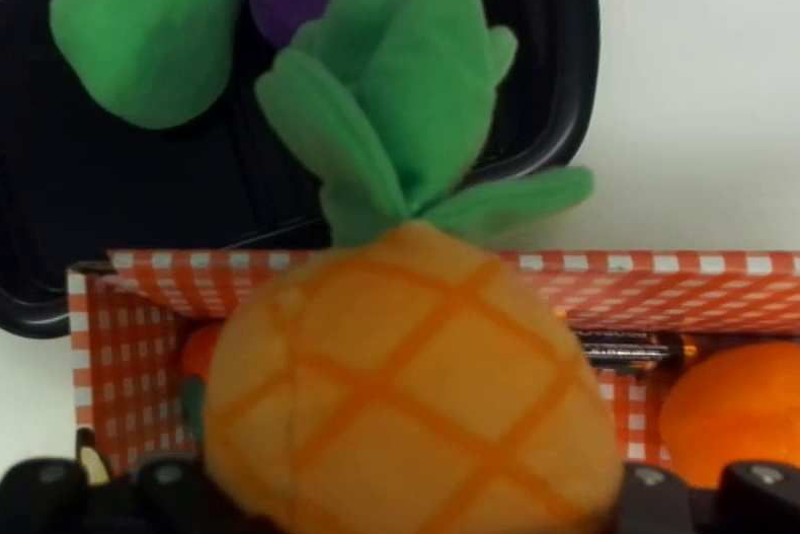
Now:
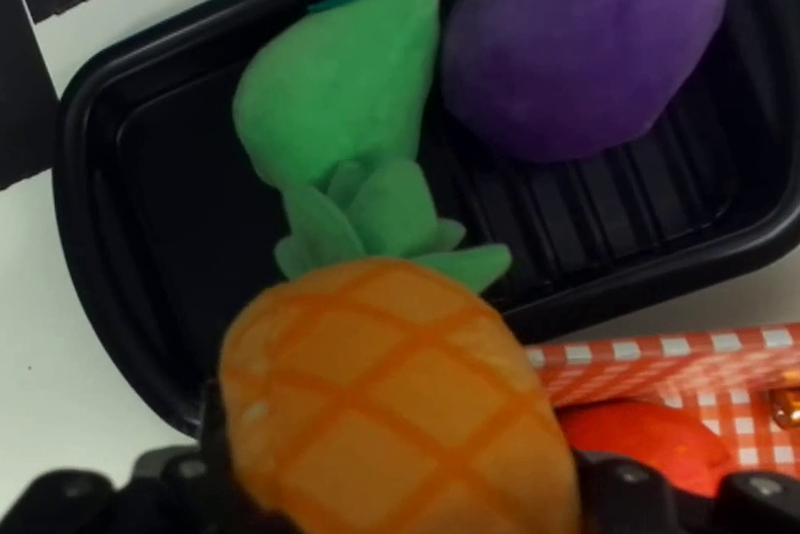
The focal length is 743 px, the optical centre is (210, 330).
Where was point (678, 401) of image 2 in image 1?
hidden
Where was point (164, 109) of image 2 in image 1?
[3, 10]
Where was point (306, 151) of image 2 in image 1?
[103, 51]
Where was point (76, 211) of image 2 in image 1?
out of view
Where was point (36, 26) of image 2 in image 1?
out of view
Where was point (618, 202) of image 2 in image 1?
hidden
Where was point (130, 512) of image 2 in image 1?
on the gripper
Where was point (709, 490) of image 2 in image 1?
on the gripper
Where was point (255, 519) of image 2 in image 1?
on the gripper
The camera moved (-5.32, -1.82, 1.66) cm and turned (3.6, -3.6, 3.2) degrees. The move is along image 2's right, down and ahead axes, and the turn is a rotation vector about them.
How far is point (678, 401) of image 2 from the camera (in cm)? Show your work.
Same point in image 1: hidden, so can't triangulate
Depth ~ 25.1 cm
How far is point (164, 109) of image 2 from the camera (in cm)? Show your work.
Same point in image 1: (3, 10)
Lens distortion: small
Without the rotation = (3, 10) rotated by (-3.6, 3.6, -3.2) degrees = (41, 79)
Parallax in x = 41 - 164 = -123 px
Pixels from centre = 41 - 210 = -169 px
Depth = (focal length * move right - pixels from centre * move ahead) / parallax = (743 * (-5.32) - (-169) * 1.66) / (-123) = (-3952.76 - (-280.54)) / (-123) = -3672.22 / (-123) = 29.9 cm
